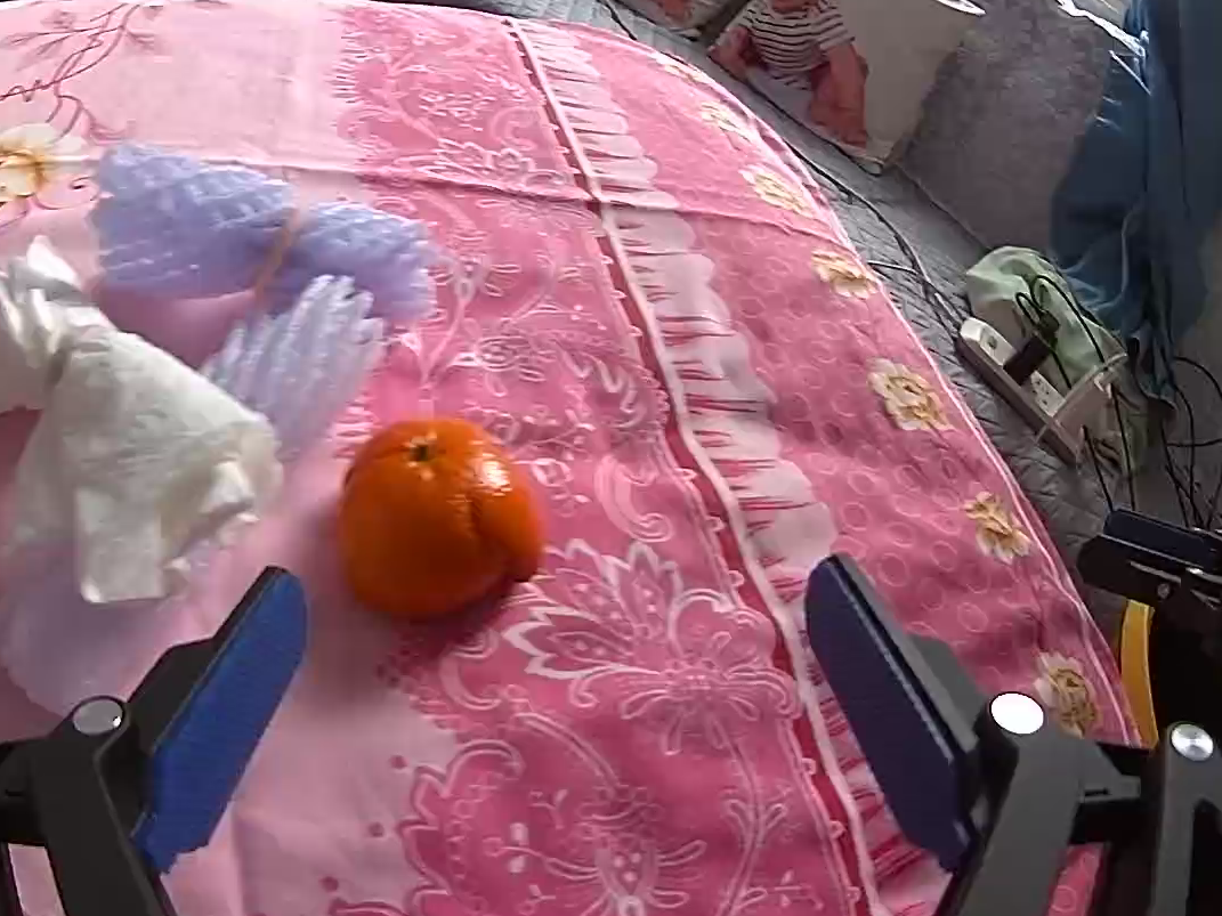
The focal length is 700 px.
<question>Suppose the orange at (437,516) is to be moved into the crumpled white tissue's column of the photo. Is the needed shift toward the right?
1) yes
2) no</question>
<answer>2</answer>
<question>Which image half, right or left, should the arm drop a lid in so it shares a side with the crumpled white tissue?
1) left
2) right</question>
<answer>1</answer>
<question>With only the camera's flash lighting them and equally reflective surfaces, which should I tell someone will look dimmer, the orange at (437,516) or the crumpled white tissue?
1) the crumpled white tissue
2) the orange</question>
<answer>2</answer>
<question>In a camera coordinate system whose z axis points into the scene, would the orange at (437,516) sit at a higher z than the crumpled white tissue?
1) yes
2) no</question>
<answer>1</answer>
